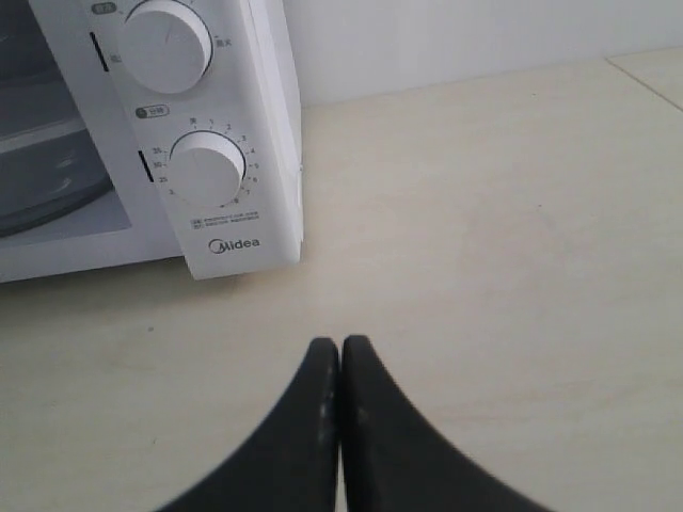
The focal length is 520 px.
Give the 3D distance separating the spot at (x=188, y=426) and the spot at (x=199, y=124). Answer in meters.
roughly 0.177 meters
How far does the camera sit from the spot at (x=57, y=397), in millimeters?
roughly 341 millimeters
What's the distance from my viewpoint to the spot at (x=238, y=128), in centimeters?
roughly 31.5 centimeters
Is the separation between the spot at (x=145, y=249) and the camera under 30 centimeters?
nope
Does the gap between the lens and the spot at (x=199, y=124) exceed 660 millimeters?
nope
